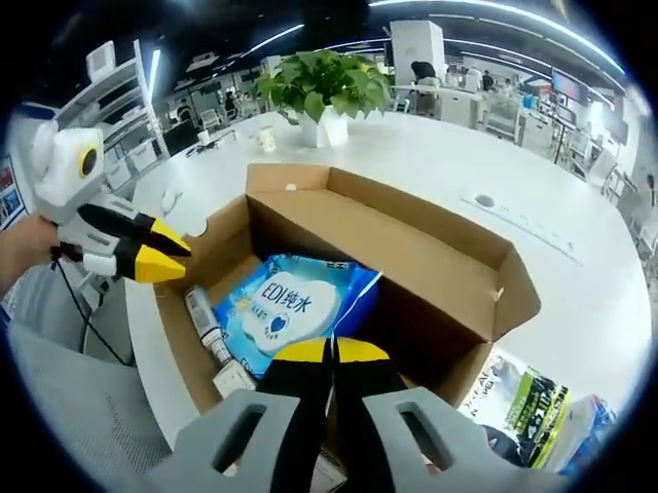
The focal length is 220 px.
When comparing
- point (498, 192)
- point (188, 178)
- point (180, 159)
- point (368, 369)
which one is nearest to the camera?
point (368, 369)

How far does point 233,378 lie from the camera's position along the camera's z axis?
0.123 meters

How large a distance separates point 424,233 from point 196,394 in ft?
0.954

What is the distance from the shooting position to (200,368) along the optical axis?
0.443ft

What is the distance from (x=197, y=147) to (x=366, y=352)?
1246 mm

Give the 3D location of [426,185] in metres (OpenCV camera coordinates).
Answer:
(0.187, -0.112, 0.381)

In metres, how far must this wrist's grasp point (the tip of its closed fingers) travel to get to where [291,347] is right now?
0.043

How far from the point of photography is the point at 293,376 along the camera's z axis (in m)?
0.072

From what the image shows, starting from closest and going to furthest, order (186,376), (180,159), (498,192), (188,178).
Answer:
1. (186,376)
2. (498,192)
3. (188,178)
4. (180,159)

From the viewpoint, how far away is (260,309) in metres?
0.180

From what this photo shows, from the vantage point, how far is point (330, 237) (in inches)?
7.12

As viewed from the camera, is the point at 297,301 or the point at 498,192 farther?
the point at 498,192

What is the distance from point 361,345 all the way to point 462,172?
0.474m

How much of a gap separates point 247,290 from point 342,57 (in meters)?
0.569

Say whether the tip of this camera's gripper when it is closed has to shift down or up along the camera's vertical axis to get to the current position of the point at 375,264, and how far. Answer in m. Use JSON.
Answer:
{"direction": "up", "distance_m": 0.040}

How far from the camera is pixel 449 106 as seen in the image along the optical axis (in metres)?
2.098

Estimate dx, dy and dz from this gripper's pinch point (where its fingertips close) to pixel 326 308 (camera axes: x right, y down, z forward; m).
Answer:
(-0.013, -0.011, 0.013)

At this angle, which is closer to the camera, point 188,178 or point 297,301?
point 297,301

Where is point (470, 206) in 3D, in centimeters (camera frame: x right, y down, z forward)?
(24.7, -6.4, 31.9)

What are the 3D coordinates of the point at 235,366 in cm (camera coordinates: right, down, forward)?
(-6.9, 9.1, 13.1)

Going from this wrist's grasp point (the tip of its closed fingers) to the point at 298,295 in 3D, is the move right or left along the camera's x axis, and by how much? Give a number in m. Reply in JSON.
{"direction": "left", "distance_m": 0.036}

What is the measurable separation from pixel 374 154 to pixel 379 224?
0.329 metres

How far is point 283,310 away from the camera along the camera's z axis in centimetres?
16.2

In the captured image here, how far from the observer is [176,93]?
3.789 metres

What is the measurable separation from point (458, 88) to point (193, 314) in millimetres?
5566

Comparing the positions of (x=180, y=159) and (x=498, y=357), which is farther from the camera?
(x=180, y=159)

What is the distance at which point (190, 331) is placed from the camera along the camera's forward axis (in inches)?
6.98
